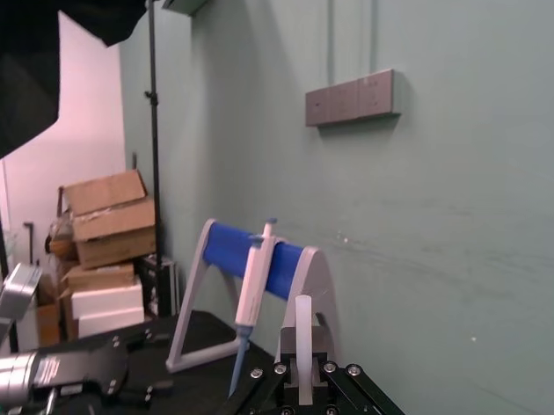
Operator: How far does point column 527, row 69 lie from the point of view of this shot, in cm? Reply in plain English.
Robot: The range from the camera to point column 527, row 69 is 54.7 cm.
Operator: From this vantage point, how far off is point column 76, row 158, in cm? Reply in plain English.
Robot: From the viewpoint of this photo, point column 76, row 158 is 238.0 cm away.
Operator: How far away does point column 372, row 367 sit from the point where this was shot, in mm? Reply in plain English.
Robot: The z-distance from the camera to point column 372, row 367 is 822 mm.
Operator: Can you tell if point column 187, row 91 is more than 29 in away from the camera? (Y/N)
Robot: Y.
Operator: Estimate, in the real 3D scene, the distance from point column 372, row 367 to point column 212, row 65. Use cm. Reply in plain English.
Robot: The real-world distance between point column 372, row 367 and point column 212, row 65 is approximately 119.1 cm.
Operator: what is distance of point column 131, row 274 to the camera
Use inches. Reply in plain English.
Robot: Point column 131, row 274 appears at a camera distance of 67.2 in.
